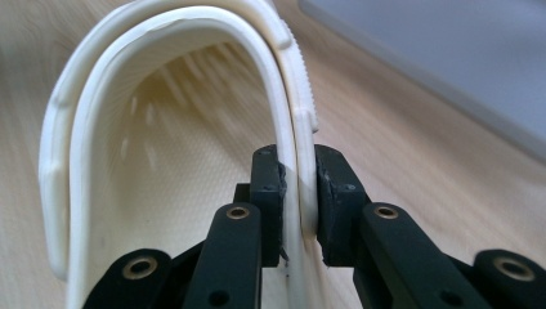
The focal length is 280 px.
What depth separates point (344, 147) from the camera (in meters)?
0.17

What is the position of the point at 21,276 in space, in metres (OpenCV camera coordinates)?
(-0.142, 0.069, 0.158)

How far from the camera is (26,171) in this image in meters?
0.19

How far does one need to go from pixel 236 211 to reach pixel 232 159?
108 millimetres

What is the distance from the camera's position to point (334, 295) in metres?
0.13

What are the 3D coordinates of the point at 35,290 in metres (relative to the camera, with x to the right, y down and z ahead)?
(-0.131, 0.075, 0.154)

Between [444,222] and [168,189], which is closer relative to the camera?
[444,222]

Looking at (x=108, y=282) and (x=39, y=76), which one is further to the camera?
(x=39, y=76)

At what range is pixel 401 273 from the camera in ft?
0.16

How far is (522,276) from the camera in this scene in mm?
53

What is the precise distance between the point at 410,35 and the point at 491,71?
0.187 ft

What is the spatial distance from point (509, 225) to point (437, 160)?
0.05 m

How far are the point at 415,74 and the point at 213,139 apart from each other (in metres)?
0.14

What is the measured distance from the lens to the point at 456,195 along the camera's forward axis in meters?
0.15

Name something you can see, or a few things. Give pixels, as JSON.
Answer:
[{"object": "thin cream wall", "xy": [283, 97]}]

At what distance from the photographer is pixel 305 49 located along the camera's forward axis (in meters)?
0.22

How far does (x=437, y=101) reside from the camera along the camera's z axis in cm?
18.2

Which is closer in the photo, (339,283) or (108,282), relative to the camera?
(108,282)
